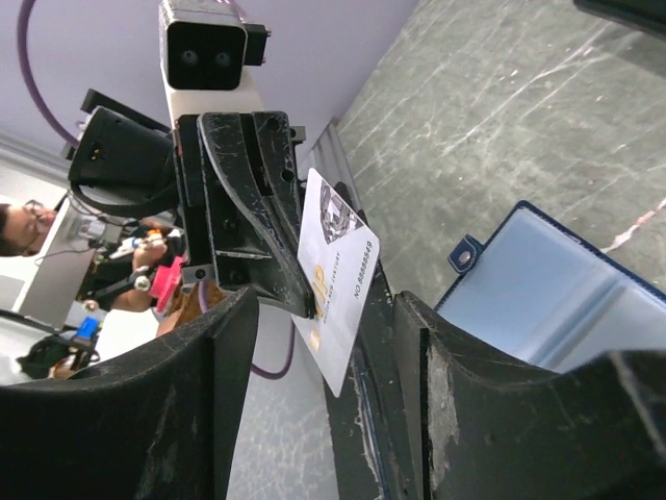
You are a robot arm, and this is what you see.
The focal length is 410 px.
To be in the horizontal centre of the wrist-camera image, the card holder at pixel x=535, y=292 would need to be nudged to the left.
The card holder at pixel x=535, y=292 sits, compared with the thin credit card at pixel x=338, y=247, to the right in the photo.
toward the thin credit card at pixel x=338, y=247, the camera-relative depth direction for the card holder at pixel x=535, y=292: closer
